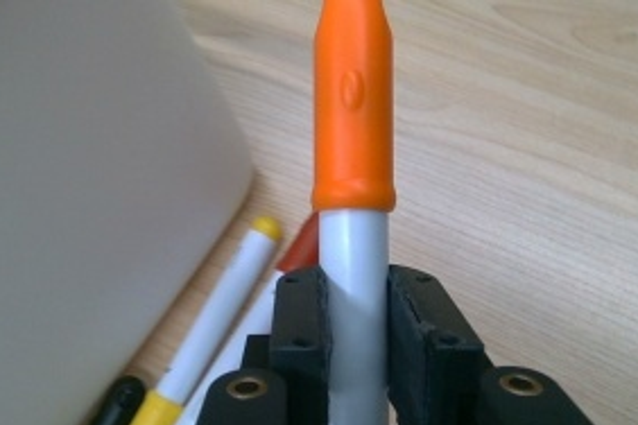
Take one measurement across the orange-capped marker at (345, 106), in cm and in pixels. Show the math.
True span ≈ 1.6 cm
Edge pixels: (315, 106), (392, 106)
Span in the image = 392 - 315 = 77 px
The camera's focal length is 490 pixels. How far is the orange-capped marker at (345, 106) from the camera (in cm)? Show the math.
Depth = focal length × true span / span in the image = 490 × 1.6 / 77 = 10.2 cm
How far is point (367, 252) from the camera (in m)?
0.098
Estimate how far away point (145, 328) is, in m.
0.211
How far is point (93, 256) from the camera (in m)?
0.163
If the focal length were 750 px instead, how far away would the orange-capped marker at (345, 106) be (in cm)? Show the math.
Depth = focal length × true span / span in the image = 750 × 1.6 / 77 = 15.6 cm
